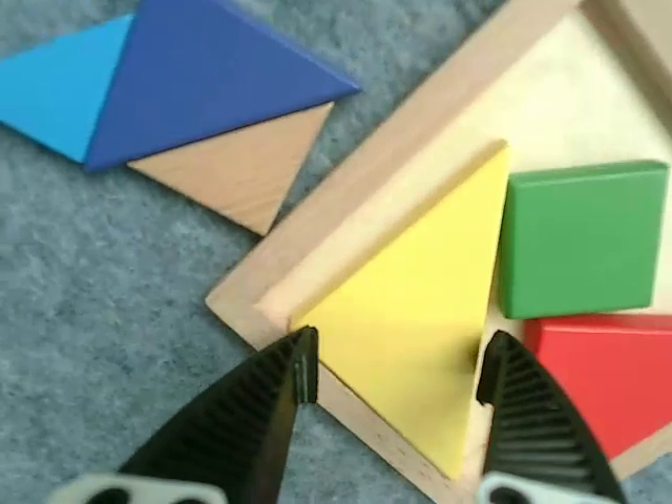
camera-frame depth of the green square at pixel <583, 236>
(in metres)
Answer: 0.108
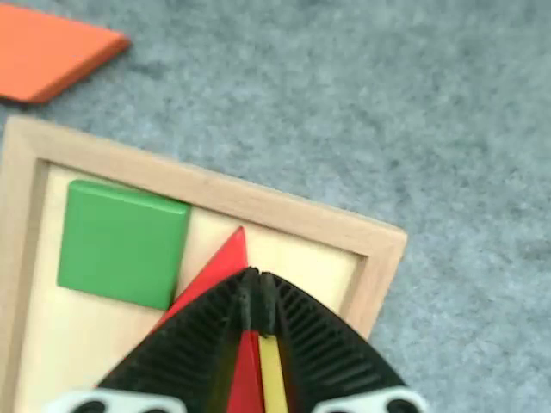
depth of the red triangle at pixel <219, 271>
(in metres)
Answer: 0.124
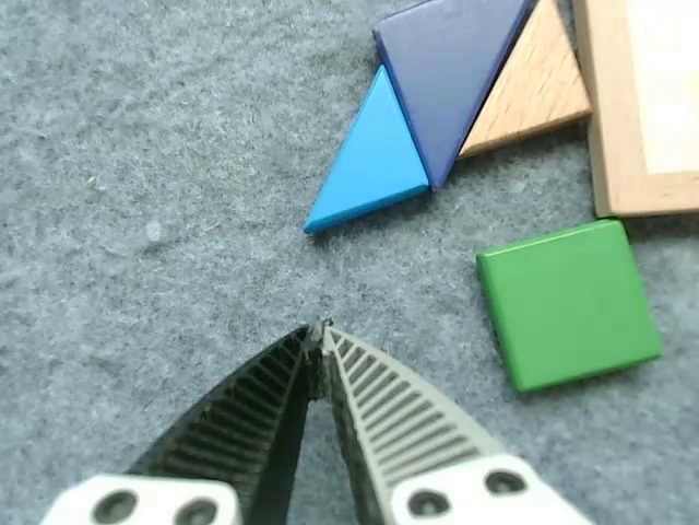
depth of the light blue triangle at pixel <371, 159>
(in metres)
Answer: 0.126
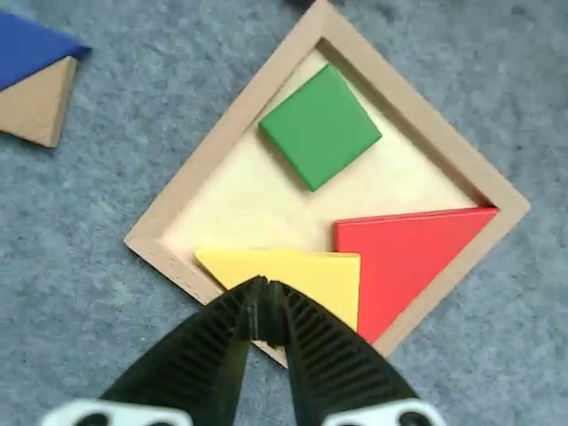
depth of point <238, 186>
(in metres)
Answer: 0.167
